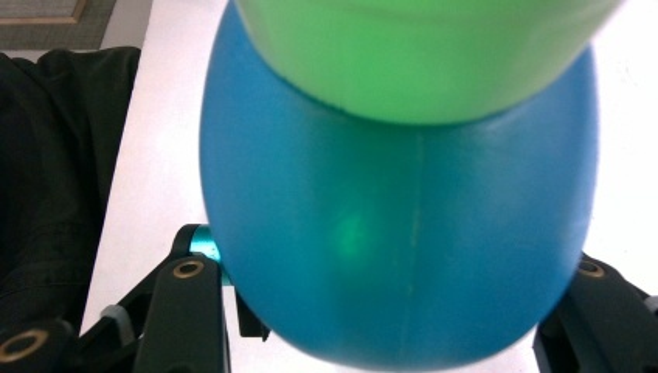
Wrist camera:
Report the point-to-point distance between pixel 38,285 and pixel 48,205. In millimeters, please. A rough figure will do. Tell me briefly. -> The straight-line distance between pixel 38,285 and pixel 48,205 is 57 mm.
Pixel 78,302: more than 130 mm from the lens or not? True or false? -> true
depth from camera for pixel 613,159
In millimeters, please. A rough figure will do. Tell me briefly. -> Seen from the camera, pixel 613,159 lies at a depth of 212 mm.
depth of pixel 200,272
In millimeters, please. A rough figure will do. Tell me briefly. -> Looking through the camera, pixel 200,272 is about 74 mm away.
checking depth order, pixel 20,55 or pixel 38,285 nearer the camera? Tell me briefly. -> Of pixel 20,55 and pixel 38,285, nearest the camera position is pixel 38,285.
Tell me the distance from the viewpoint to pixel 132,137. In millimeters, please. A rough figure will do. Tell me briefly. -> Pixel 132,137 is at a depth of 233 mm.
What depth would a depth sensor at the camera report for pixel 48,205 in millimeters? A rough figure will do. Tell me briefly. -> The estimated depth of pixel 48,205 from the camera is 242 mm.
